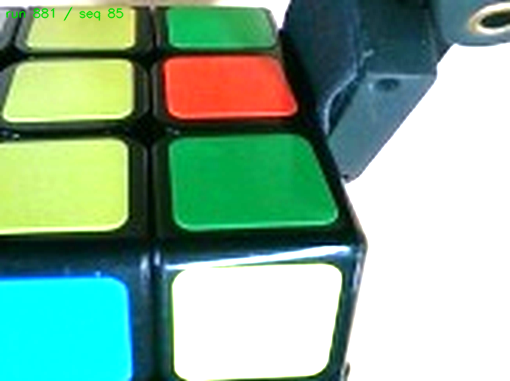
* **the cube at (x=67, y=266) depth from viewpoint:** 0.06 metres
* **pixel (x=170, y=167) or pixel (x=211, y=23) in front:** pixel (x=170, y=167)
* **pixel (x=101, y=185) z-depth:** 0.06 metres
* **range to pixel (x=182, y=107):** 0.08 metres
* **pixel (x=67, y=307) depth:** 0.06 metres
